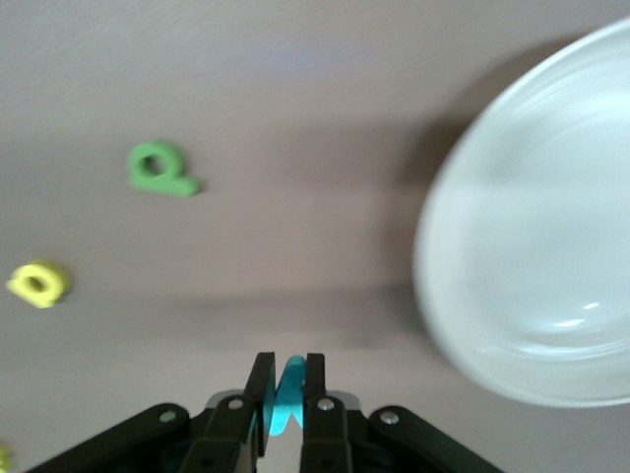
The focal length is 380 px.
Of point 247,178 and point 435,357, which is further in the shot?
point 435,357

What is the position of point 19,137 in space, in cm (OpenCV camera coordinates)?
(-15.2, -5.1, 19.2)

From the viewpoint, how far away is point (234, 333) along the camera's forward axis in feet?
0.765

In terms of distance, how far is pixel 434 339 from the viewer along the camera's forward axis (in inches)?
9.07

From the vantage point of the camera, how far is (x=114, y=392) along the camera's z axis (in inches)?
10.02

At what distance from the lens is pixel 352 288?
21.9 cm

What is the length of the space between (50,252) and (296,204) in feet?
0.475

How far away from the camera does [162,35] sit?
173 mm

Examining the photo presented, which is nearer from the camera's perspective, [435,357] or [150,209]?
[150,209]

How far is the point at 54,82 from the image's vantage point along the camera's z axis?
18.1 cm

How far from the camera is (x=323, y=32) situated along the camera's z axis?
6.70 inches

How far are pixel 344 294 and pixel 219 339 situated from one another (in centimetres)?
8.3

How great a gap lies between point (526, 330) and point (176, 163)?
21.3cm

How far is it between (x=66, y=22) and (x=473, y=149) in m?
0.194

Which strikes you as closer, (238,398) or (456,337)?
(238,398)

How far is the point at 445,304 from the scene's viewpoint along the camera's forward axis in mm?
203

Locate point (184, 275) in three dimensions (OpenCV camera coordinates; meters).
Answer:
(-0.076, 0.021, 0.219)

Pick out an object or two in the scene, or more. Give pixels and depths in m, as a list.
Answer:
- beige plate (532, 246): 0.201 m
